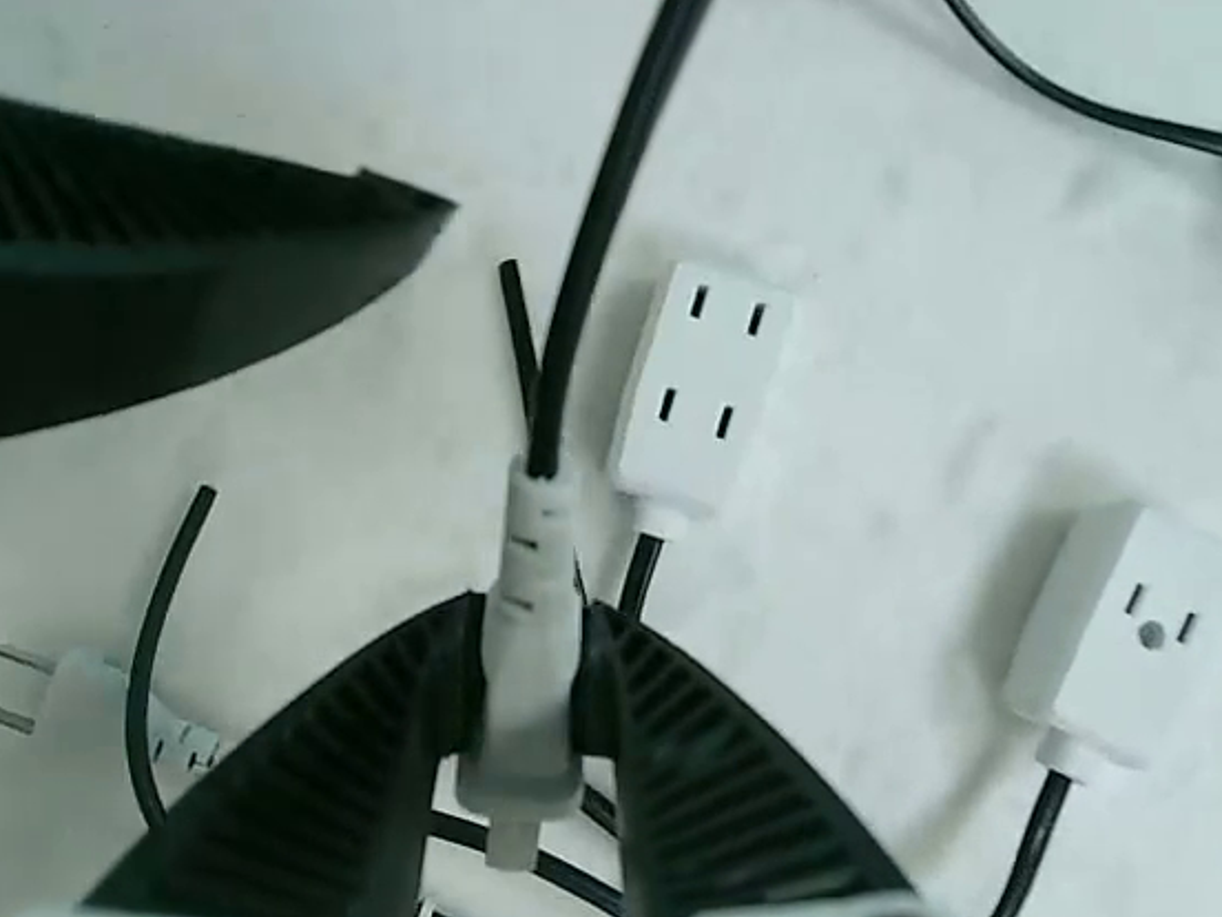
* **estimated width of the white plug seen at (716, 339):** 1.1in
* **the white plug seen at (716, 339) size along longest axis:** 2.2in
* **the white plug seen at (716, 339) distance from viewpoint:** 8.1in
